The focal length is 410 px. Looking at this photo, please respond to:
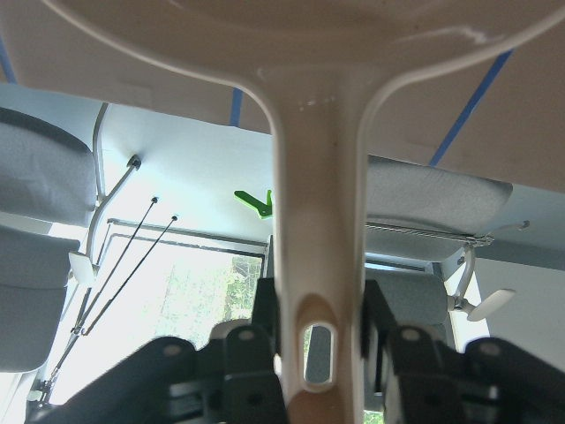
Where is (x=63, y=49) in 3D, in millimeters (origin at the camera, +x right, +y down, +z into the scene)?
(-206, -149, 376)

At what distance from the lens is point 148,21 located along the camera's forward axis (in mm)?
141

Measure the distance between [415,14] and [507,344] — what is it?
0.373 feet

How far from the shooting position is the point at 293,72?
0.442 feet

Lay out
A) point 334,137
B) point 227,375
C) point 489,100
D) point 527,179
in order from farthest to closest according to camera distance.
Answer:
point 527,179 > point 489,100 > point 334,137 > point 227,375

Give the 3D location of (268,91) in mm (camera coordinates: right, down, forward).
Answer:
(-6, -40, 136)

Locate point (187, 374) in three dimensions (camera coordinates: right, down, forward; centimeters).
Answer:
(-2.4, 4.0, 9.9)

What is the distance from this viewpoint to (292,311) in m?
0.14

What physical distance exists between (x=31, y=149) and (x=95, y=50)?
63.7 cm

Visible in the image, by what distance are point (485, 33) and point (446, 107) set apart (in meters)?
0.27

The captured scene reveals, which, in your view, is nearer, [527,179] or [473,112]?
[473,112]

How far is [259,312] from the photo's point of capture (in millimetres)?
127

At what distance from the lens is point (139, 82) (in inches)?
15.45

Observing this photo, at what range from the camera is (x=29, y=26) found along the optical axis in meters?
0.36

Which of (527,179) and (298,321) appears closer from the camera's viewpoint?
(298,321)

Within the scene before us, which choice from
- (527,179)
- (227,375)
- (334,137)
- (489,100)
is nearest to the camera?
(227,375)

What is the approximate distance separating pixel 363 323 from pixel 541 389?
2.28 inches

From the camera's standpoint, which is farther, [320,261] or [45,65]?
[45,65]

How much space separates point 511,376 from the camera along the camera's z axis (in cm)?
9.4

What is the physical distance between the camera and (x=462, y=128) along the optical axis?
41.1cm

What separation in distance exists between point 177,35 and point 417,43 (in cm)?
8.3

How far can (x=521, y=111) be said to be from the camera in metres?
0.39

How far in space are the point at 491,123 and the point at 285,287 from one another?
1.163 ft
